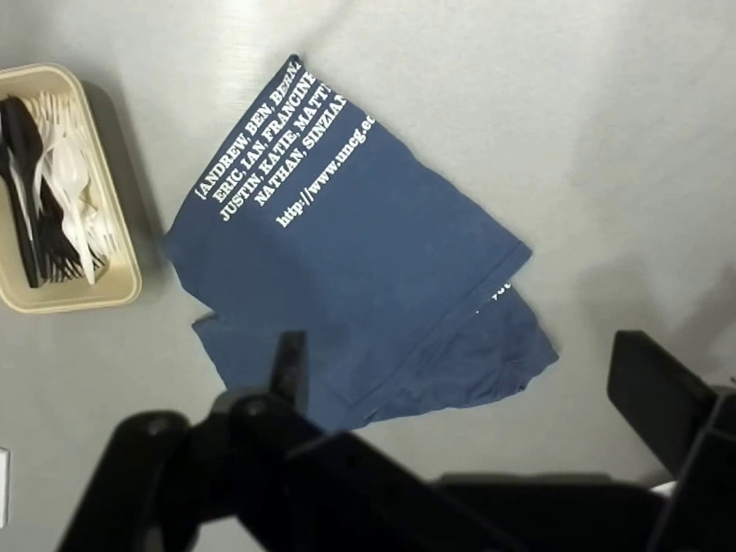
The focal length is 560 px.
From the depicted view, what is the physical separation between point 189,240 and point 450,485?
506 mm

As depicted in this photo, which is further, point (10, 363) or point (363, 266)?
point (10, 363)

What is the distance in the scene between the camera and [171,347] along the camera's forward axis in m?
0.614

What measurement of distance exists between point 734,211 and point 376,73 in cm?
33.5

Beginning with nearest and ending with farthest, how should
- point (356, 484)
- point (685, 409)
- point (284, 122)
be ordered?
point (356, 484), point (685, 409), point (284, 122)

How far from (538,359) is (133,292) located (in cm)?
39.8

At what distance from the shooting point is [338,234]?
1.778 ft

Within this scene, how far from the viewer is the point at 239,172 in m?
0.531

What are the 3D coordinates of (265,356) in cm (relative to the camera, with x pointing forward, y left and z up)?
(60.0, 11.0, -8.6)

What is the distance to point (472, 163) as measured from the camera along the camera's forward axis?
509 mm

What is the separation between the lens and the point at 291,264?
558 millimetres

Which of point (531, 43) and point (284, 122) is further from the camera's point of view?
point (284, 122)

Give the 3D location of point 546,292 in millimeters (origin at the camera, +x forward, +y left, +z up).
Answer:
(547, -171, -16)

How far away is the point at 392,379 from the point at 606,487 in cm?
47.6

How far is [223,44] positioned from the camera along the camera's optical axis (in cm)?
49.7

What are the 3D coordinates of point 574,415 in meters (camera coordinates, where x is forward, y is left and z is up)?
(0.592, -0.214, -0.145)

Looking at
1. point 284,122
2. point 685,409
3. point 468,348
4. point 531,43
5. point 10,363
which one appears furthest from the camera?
point 10,363

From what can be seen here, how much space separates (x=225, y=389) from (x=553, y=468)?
0.370 meters

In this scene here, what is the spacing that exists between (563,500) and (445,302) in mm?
455

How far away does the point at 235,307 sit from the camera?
22.93 inches

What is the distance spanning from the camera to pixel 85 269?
0.561 m

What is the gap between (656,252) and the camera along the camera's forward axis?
52.3 cm
